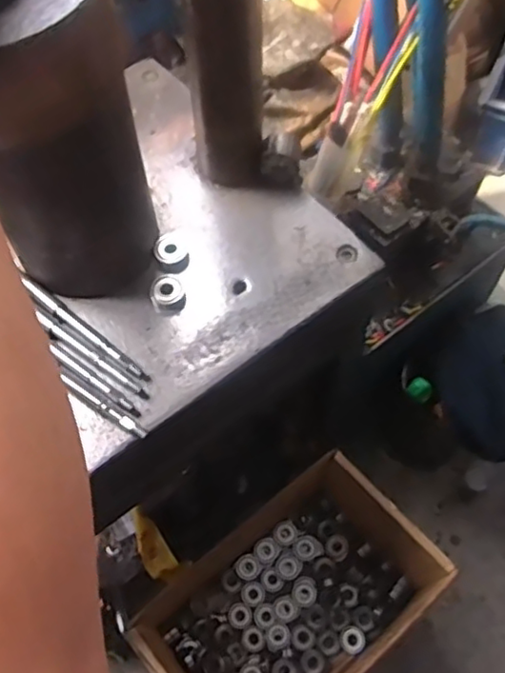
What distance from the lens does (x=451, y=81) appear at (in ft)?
3.782

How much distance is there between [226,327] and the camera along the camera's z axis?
0.543 metres

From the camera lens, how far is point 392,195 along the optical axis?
72.2cm

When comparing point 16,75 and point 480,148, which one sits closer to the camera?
point 16,75

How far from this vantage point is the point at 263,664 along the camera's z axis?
0.763 m

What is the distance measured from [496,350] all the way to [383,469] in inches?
9.92

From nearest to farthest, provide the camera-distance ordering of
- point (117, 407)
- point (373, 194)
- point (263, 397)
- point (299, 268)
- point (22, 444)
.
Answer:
point (22, 444) → point (117, 407) → point (299, 268) → point (373, 194) → point (263, 397)

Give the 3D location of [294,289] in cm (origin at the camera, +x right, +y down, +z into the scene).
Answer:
(3.7, -4.1, 56.1)

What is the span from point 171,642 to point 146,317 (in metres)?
0.446

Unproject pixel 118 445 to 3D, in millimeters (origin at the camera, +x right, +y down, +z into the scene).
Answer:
(-107, 86, 488)

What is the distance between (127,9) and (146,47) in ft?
0.173

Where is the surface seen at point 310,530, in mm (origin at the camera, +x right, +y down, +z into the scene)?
(77, 263, 840)

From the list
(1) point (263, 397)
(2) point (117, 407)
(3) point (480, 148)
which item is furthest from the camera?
(3) point (480, 148)

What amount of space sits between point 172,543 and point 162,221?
44.5 cm

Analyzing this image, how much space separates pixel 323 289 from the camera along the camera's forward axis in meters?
0.560

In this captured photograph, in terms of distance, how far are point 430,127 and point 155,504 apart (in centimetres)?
53.9

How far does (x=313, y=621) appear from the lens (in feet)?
2.597

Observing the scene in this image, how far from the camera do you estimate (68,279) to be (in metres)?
0.528

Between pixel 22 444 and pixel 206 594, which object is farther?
pixel 206 594

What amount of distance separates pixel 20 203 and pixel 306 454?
1.899 ft

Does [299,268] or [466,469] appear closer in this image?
[299,268]

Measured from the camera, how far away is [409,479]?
92.0 cm

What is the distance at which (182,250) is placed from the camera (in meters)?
0.586
